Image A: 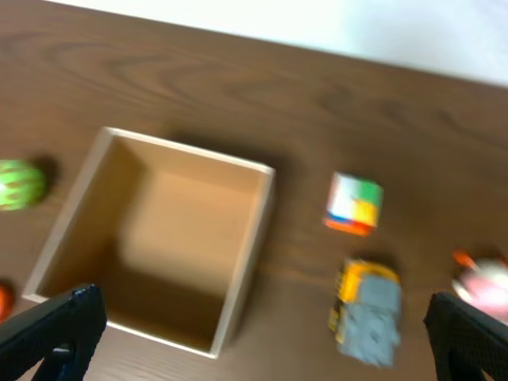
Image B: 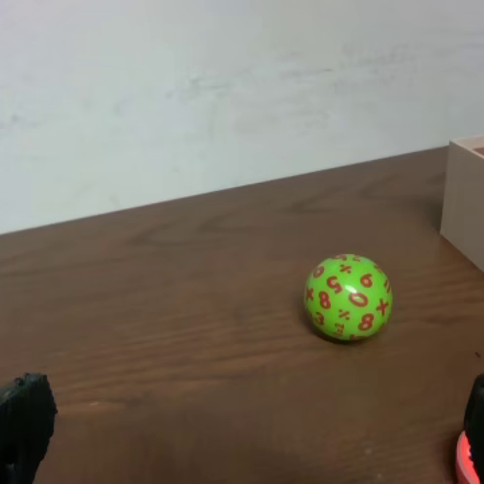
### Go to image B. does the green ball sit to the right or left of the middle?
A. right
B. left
A

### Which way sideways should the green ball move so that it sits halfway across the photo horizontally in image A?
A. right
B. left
A

